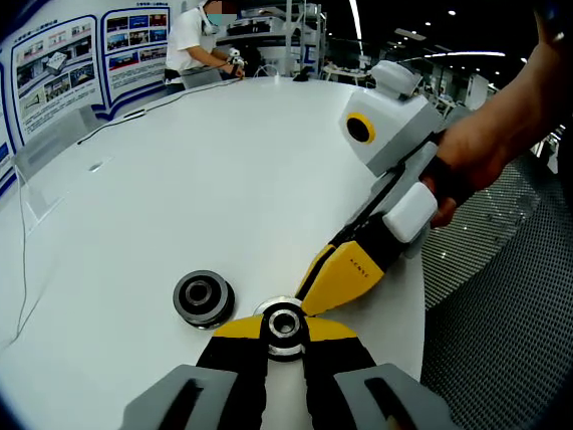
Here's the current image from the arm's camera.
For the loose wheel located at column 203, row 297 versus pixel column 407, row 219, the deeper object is the loose wheel located at column 203, row 297.
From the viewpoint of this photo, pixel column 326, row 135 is 0.406 m away.
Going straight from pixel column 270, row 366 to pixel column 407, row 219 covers 0.124 m.
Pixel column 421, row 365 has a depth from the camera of 0.104 m.
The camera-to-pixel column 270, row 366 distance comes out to 0.112 m.
